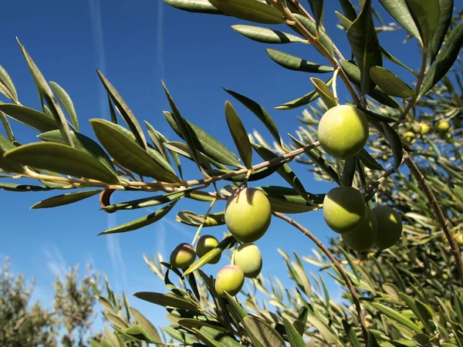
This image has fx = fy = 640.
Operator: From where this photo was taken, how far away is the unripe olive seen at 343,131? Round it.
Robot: It's 27 centimetres away.
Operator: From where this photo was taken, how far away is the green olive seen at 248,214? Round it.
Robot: It's 30 centimetres away.
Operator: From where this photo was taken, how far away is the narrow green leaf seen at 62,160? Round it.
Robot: It's 26 centimetres away.
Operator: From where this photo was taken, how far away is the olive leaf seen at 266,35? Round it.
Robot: It's 33 centimetres away.
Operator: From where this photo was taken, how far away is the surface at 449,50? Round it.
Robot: It's 28 centimetres away.
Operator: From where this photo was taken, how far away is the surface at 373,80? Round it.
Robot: It's 28 centimetres away.
